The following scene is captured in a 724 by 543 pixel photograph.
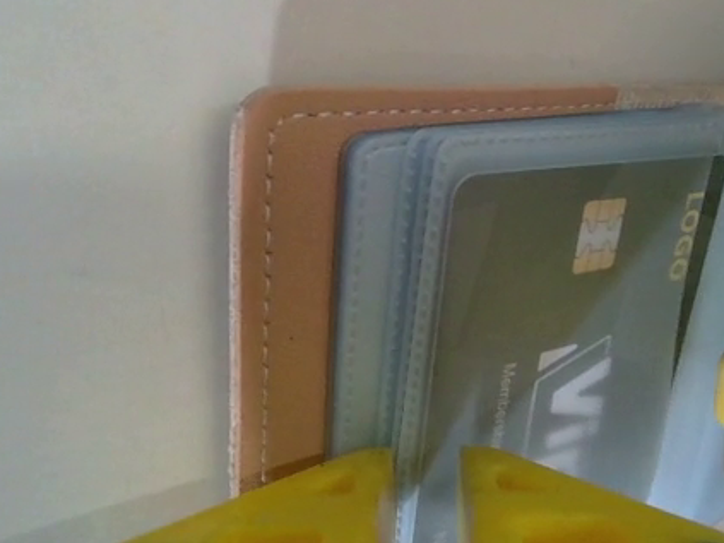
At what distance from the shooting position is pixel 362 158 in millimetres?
75

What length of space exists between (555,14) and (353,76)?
32 millimetres

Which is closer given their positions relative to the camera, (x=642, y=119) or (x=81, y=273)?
(x=81, y=273)

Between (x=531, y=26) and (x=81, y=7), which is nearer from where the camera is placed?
(x=81, y=7)

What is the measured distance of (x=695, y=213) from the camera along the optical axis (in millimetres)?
103

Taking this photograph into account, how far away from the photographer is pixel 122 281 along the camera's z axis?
7.5 cm

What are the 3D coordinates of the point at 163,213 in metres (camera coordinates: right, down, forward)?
(-0.021, -0.006, 0.074)

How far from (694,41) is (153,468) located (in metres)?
0.10

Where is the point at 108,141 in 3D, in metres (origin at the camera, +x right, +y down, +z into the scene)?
(-0.025, -0.013, 0.069)

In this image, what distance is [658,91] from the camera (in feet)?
0.34

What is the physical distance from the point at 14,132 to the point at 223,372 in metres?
0.04

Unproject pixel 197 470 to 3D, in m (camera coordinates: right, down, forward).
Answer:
(-0.021, 0.025, 0.090)

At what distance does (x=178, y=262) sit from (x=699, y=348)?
0.311 feet

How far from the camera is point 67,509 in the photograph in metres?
0.08

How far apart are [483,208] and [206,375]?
0.130ft

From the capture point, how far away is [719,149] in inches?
3.97

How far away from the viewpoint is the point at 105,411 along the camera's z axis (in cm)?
8.0

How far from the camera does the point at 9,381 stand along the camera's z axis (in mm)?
73

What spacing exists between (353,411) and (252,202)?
0.03 m

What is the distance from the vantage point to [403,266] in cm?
8.0
